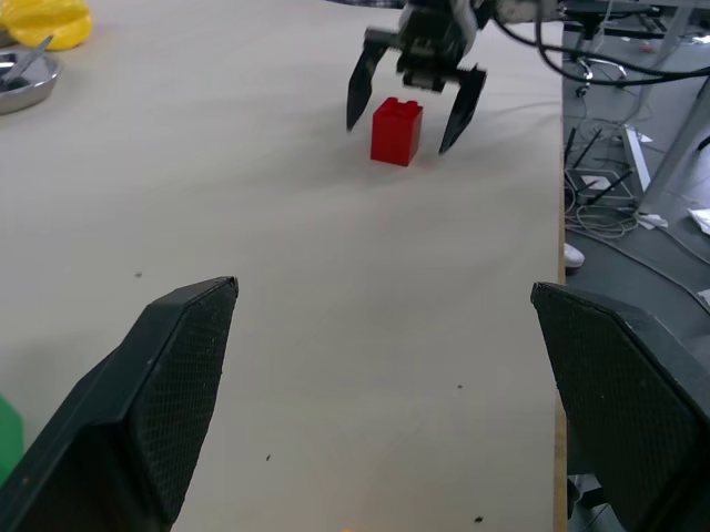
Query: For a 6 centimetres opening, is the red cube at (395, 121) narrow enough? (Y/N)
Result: Y
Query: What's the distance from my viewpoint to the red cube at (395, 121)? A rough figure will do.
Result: Maybe 32 centimetres.
